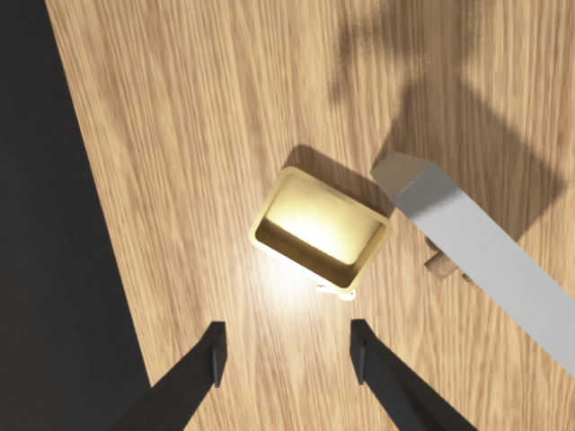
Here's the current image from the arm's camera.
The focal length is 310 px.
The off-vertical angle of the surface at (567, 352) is 90 deg.
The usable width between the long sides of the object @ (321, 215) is 3.8 in.
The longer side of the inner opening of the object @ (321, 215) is 5.3 in.
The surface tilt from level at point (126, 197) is 0 deg.
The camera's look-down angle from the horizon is 73 deg.
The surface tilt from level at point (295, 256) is 89 deg.
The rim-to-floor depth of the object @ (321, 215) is 1.5 in.
